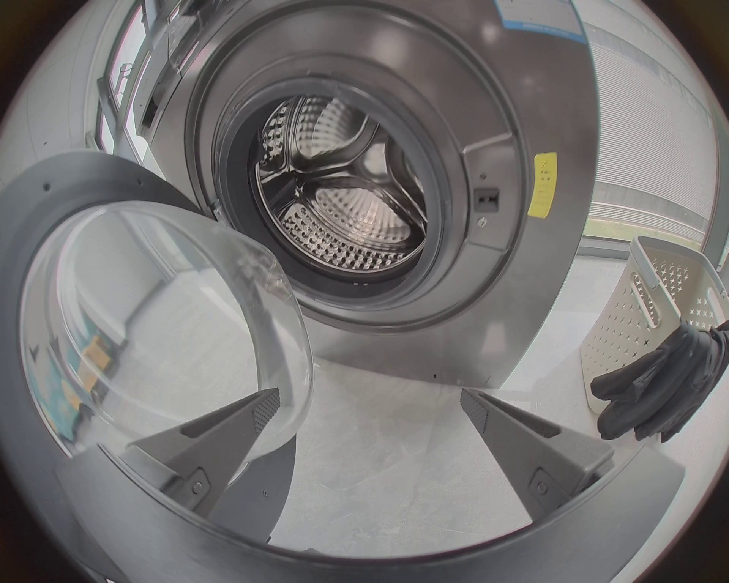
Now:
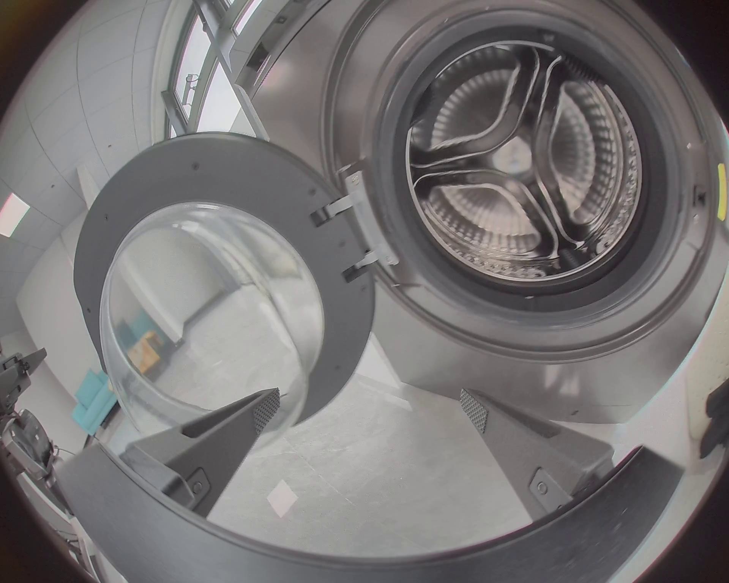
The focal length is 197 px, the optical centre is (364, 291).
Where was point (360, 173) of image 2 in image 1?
[220, 207]
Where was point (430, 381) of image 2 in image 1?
[320, 350]
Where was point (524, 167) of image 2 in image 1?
[386, 170]
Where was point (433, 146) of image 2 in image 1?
[312, 154]
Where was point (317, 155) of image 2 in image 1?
[194, 193]
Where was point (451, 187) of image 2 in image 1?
[330, 189]
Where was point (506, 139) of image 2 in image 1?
[369, 147]
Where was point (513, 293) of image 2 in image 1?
[344, 283]
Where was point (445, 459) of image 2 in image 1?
[337, 414]
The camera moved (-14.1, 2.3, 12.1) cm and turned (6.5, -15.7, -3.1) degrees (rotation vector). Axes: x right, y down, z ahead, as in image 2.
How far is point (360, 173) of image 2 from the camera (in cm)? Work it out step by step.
In image 1: (220, 207)
Lens distortion: too large to triangulate
Depth ≈ 20.5 cm
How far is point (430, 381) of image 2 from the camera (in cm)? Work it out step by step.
In image 1: (320, 350)
Lens distortion: too large to triangulate
Depth ≈ 42.3 cm
